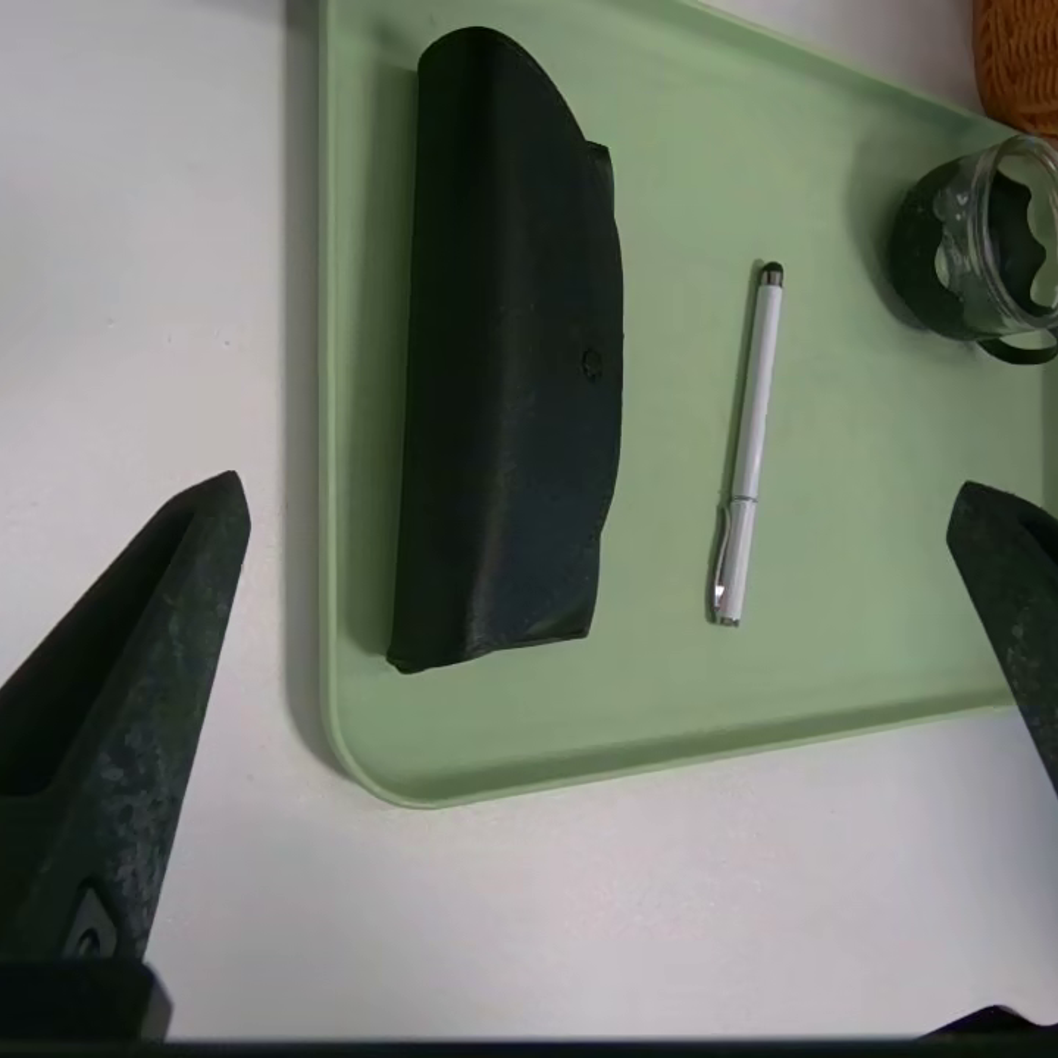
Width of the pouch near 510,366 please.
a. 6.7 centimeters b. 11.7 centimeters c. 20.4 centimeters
a.
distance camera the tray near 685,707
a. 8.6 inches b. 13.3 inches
b.
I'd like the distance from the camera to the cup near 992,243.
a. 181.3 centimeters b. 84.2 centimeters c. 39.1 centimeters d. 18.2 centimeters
c.
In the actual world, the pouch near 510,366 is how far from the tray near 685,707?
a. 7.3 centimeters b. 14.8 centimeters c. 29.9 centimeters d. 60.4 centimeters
b.
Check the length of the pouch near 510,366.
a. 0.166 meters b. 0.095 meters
a.
